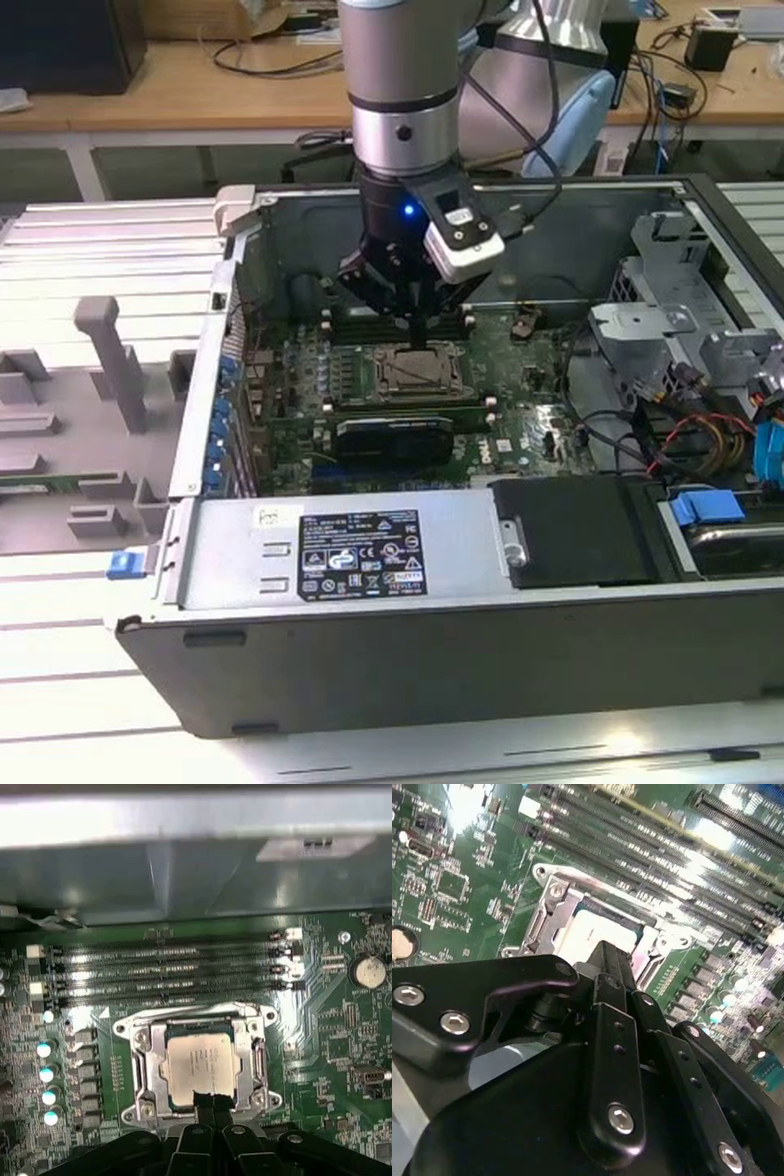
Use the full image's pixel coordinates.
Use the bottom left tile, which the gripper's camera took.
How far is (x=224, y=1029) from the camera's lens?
20.2 centimetres

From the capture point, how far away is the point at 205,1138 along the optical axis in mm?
104

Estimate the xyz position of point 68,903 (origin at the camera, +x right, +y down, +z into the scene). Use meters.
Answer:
(-0.061, -0.037, 0.155)

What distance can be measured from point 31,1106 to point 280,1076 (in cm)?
16.0

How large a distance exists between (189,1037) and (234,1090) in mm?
45

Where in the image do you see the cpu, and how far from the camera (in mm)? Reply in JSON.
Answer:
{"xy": [201, 1061], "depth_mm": 199}

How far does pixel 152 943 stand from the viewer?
200 mm

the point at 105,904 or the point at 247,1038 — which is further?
the point at 247,1038

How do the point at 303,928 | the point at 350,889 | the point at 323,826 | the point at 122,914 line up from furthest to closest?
1. the point at 303,928
2. the point at 122,914
3. the point at 350,889
4. the point at 323,826

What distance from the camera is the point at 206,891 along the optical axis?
0.455 ft

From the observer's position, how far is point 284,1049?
0.212 m

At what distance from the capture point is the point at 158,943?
0.201m

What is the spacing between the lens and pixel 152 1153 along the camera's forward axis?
9.9cm

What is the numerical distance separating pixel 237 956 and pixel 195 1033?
0.055 m

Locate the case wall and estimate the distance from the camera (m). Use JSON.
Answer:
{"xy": [177, 874], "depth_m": 0.112}

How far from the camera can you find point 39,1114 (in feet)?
0.651

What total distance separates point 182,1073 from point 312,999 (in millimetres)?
97

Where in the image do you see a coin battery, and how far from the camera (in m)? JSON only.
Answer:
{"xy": [367, 972], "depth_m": 0.209}

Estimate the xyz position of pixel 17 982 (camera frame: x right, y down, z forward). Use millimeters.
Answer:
(-109, 1, 195)

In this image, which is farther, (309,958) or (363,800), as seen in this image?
(309,958)
